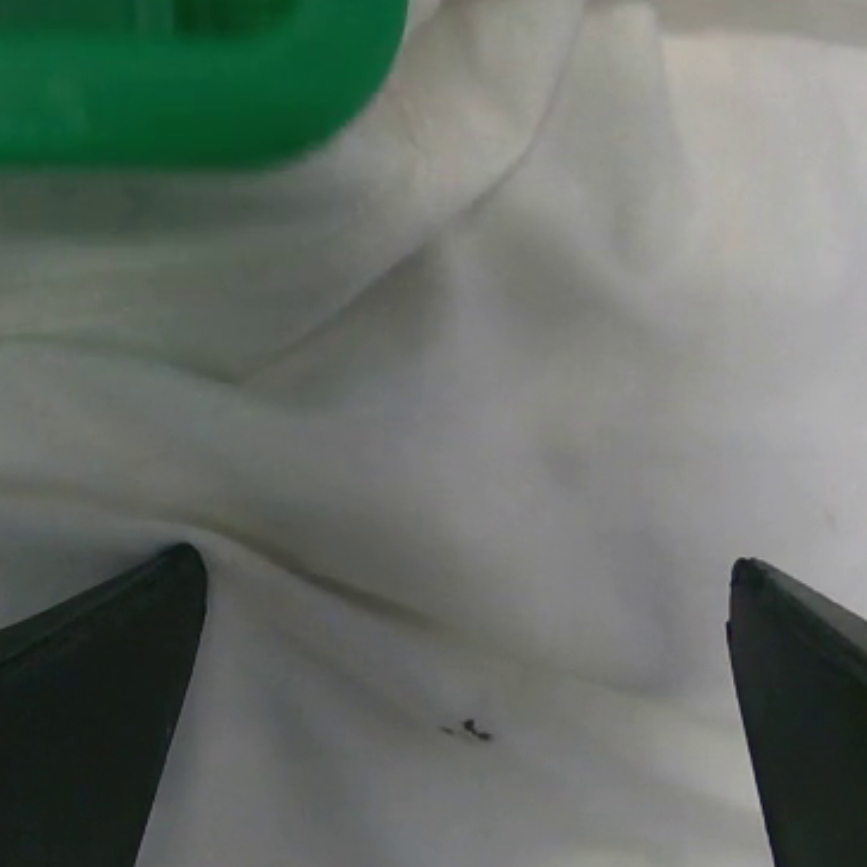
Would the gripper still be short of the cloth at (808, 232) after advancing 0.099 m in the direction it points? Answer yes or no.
no
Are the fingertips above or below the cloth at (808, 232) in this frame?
below
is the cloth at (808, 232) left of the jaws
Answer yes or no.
no
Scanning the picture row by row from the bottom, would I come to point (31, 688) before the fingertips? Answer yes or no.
yes
